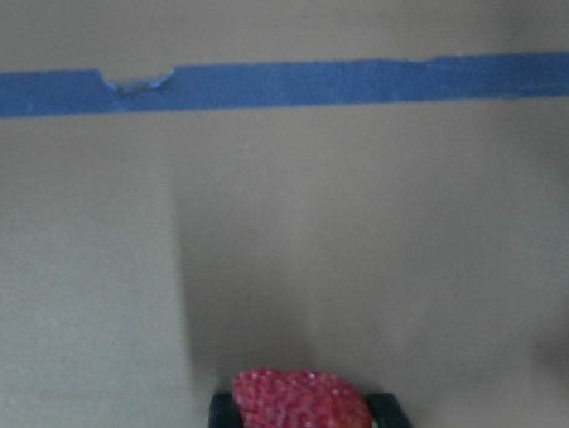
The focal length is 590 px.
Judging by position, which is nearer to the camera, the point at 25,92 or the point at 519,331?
the point at 25,92

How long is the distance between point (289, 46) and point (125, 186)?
4.9 cm

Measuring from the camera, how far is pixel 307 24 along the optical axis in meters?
0.131

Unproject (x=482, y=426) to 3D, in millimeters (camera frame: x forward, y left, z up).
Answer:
(155, -52, -56)

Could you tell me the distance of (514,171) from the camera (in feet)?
0.462

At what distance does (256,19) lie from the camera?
130mm

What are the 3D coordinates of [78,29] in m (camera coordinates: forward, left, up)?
(0.127, 0.045, 0.041)

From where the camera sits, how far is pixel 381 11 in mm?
131

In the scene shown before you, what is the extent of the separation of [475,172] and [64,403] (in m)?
0.116

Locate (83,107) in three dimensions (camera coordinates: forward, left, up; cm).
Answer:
(13.1, 4.5, 2.4)

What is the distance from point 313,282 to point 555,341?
6.4 centimetres

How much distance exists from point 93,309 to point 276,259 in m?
0.046

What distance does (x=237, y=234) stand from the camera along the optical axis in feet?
0.458

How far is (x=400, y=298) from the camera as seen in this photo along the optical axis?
14.6cm

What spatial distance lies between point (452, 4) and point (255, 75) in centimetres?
4.6

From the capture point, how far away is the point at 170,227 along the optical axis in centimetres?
13.8

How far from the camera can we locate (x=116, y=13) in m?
0.127

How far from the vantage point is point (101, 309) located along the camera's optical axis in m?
0.142

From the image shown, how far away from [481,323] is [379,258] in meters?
0.032
